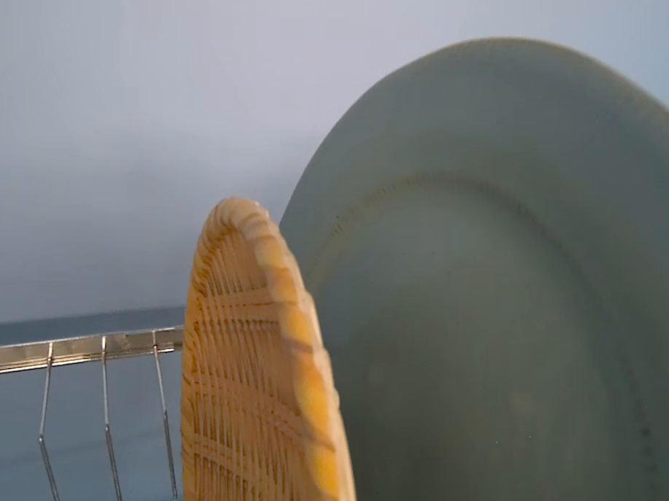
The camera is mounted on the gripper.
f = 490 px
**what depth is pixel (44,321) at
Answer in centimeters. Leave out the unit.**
30.0

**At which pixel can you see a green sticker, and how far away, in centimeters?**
green sticker not visible

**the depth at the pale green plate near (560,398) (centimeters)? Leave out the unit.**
10.0

